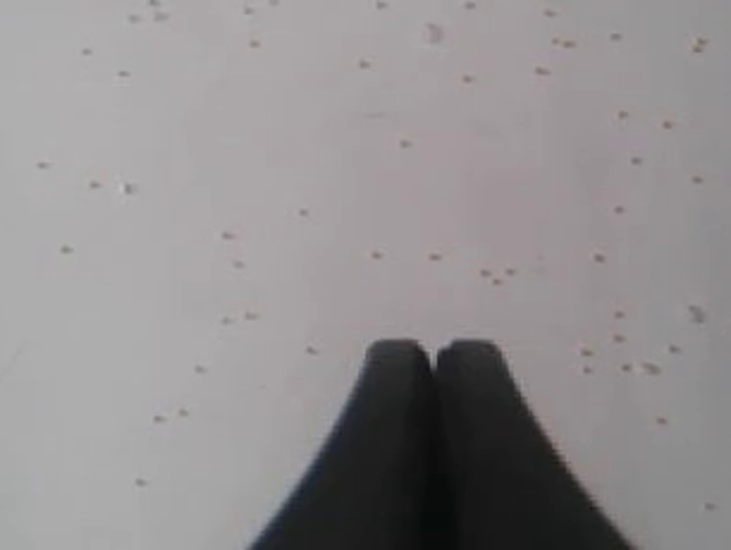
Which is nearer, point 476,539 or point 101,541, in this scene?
point 476,539

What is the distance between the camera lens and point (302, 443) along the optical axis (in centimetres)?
29.5

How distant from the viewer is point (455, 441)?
9.6cm

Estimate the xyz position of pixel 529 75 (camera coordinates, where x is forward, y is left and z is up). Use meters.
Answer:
(0.278, -0.039, 0.048)

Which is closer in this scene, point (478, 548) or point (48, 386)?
point (478, 548)

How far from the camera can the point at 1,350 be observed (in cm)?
29.4

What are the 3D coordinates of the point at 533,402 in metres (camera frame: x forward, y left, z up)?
(0.290, -0.041, -0.031)

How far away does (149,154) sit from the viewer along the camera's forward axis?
285 mm

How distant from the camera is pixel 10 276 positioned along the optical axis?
0.291 meters

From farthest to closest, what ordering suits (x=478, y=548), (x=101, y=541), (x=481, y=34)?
(x=101, y=541), (x=481, y=34), (x=478, y=548)

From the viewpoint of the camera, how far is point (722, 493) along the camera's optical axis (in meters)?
0.291

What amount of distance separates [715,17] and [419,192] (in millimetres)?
83

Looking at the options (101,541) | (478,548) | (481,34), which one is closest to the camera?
(478,548)

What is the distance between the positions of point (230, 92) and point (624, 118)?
9.5cm

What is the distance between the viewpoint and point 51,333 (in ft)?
0.961

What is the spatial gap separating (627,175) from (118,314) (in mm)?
127

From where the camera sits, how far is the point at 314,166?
11.17 inches

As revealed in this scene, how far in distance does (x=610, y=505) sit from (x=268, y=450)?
0.084m

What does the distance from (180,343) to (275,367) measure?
0.078 feet

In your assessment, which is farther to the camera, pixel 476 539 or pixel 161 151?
pixel 161 151

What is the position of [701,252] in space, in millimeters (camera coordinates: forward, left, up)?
(282, -81, 5)

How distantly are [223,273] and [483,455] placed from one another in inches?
7.89

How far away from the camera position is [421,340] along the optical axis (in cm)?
28.9
